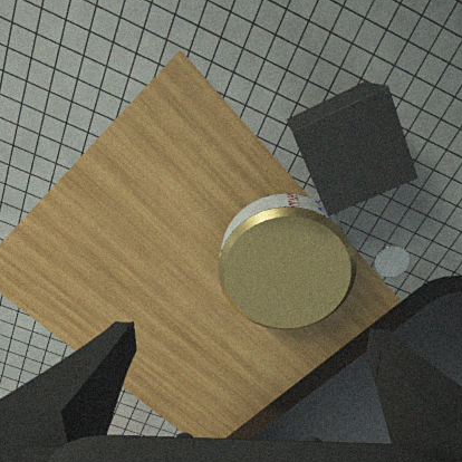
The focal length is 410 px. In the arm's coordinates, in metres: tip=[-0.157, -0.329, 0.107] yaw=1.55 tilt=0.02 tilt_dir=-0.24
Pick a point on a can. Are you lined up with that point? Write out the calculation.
Can: pixel (286, 262)
Where the gripper would land: (253, 265)
Offset right in the image ~ 0.019 m
Offset up in the image ~ 0.002 m
Image right, in the arm's axes = (cos(yaw), sin(yaw)) = (cos(1.55), sin(1.55)) = (0.021, 1.000)
Image up, in the arm's axes = (-sin(yaw), cos(yaw)) = (-1.000, 0.021)
Move = offset right * image right + offset up * image up = 0.019 * (0.021, 1.000) + 0.002 * (-1.000, 0.021) = (-0.002, 0.019) m
New position = tip + move = (-0.157, -0.329) + (-0.002, 0.019) = (-0.159, -0.310) m
Distance to move = sqrt((-0.002)**2 + 0.019**2) = 0.019 m
Lined up (within 0.02 m)? 0.019 < 0.02, so yes
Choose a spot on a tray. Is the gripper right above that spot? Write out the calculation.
Tray: pixel (461, 353)
Where the gripper would land: (253, 265)
Offset right in the image ~ 0.158 m
Offset up in the image ~ -0.086 m
Image right, in the arm's axes = (cos(yaw), sin(yaw)) = (cos(1.55), sin(1.55)) = (0.021, 1.000)
Image up, in the arm's axes = (-sin(yaw), cos(yaw)) = (-1.000, 0.021)
Move = offset right * image right + offset up * image up = 0.158 * (0.021, 1.000) + (-0.086) * (-1.000, 0.021) = (0.089, 0.156) m
New position = tip + move = (-0.157, -0.329) + (0.089, 0.156) = (-0.068, -0.173) m
Distance to move = sqrt(0.089**2 + 0.156**2) = 0.180 m
Lined up (within 0.02 m)? 0.180 >= 0.02, so no
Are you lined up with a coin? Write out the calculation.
Coin: pixel (392, 261)
Where the gripper would land: (253, 265)
Offset right in the image ~ 0.094 m
Offset up in the image ~ -0.011 m
Image right, in the arm's axes = (cos(yaw), sin(yaw)) = (cos(1.55), sin(1.55)) = (0.021, 1.000)
Image up, in the arm's axes = (-sin(yaw), cos(yaw)) = (-1.000, 0.021)
Move = offset right * image right + offset up * image up = 0.094 * (0.021, 1.000) + (-0.011) * (-1.000, 0.021) = (0.013, 0.094) m
New position = tip + move = (-0.157, -0.329) + (0.013, 0.094) = (-0.144, -0.235) m
Distance to move = sqrt(0.013**2 + 0.094**2) = 0.095 m
Lined up (within 0.02 m)? 0.095 >= 0.02, so no
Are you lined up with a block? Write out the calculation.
Block: pixel (354, 146)
Where the gripper would land: (253, 265)
Offset right in the image ~ 0.048 m
Offset up in the image ~ 0.074 m
Image right, in the arm's axes = (cos(yaw), sin(yaw)) = (cos(1.55), sin(1.55)) = (0.021, 1.000)
Image up, in the arm's axes = (-sin(yaw), cos(yaw)) = (-1.000, 0.021)
Move = offset right * image right + offset up * image up = 0.048 * (0.021, 1.000) + 0.074 * (-1.000, 0.021) = (-0.073, 0.050) m
New position = tip + move = (-0.157, -0.329) + (-0.073, 0.050) = (-0.230, -0.279) m
Distance to move = sqrt((-0.073)**2 + 0.050**2) = 0.088 m
Lined up (within 0.02 m)? 0.088 >= 0.02, so no
